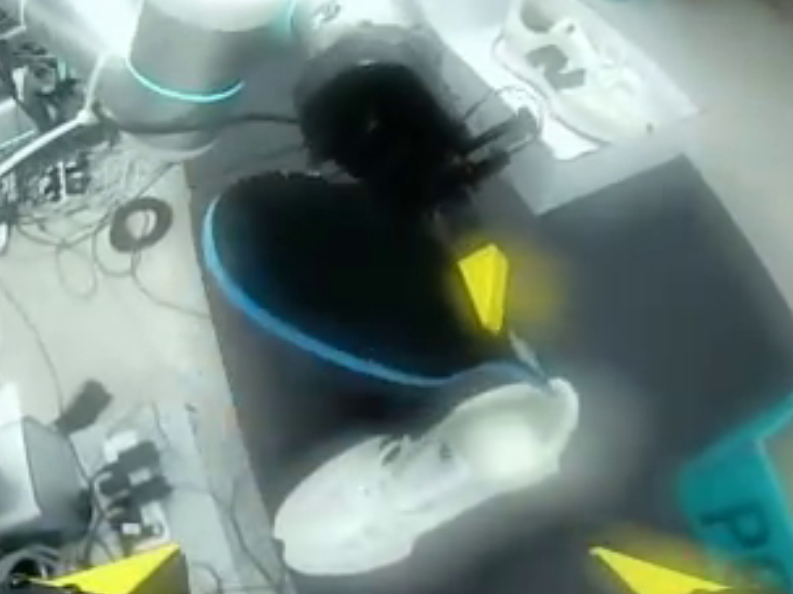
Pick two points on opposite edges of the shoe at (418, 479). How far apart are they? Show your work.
Actual size ≈ 28.3 cm
Opposite edges: (282, 557), (574, 392)
Apparent size = √((574 − 282)² + (557 − 392)²) = 335 px
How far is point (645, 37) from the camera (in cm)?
205.8
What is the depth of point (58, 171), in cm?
157.1
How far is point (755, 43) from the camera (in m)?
2.166
